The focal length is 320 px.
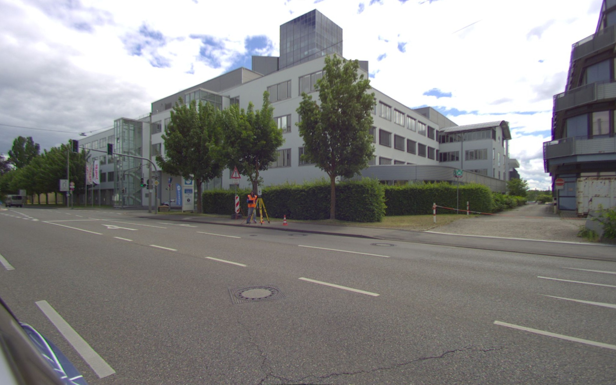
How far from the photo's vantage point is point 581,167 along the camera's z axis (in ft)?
78.8

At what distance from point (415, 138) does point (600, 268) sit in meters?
48.7

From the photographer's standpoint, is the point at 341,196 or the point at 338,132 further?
the point at 341,196

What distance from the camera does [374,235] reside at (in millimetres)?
12491

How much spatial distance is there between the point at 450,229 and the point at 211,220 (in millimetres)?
13740

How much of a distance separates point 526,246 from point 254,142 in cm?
1794

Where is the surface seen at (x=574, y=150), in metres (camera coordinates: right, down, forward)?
(18.96, -2.79, 22.34)

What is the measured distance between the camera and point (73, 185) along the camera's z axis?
171 ft

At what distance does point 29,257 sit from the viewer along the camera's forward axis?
7.75 metres

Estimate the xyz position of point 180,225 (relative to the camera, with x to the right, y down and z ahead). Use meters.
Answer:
(-6.76, 1.84, 17.60)

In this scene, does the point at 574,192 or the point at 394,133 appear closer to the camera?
the point at 574,192

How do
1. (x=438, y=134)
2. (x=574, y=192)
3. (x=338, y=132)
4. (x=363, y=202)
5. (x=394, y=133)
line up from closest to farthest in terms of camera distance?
(x=338, y=132), (x=363, y=202), (x=574, y=192), (x=394, y=133), (x=438, y=134)

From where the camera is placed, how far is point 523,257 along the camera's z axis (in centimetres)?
819

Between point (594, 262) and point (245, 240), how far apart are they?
379 inches

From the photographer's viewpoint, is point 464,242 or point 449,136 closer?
point 464,242

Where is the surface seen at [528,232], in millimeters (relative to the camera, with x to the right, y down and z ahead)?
(8840, 1568, 12551)

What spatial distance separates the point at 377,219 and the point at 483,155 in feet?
193

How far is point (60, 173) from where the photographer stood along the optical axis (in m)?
57.2

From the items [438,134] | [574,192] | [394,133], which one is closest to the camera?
[574,192]

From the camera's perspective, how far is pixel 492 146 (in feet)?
192

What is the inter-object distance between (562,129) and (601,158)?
329 inches

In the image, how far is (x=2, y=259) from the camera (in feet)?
25.1

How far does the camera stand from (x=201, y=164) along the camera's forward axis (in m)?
26.3
